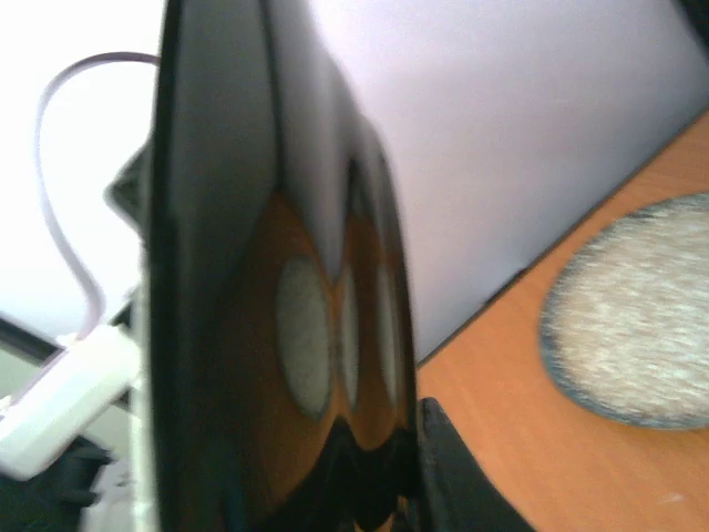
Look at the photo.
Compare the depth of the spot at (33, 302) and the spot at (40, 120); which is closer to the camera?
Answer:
The spot at (40, 120).
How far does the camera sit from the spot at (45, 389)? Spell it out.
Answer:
Thirty-eight centimetres.
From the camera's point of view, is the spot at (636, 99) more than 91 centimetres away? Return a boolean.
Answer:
False
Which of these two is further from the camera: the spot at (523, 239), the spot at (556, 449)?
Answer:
The spot at (523, 239).
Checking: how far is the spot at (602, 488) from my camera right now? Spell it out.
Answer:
Thirty-nine centimetres.
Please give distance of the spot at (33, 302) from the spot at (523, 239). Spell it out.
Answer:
Seventy-nine centimetres.
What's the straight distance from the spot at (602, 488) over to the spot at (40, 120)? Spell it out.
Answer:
Seventy-seven centimetres.
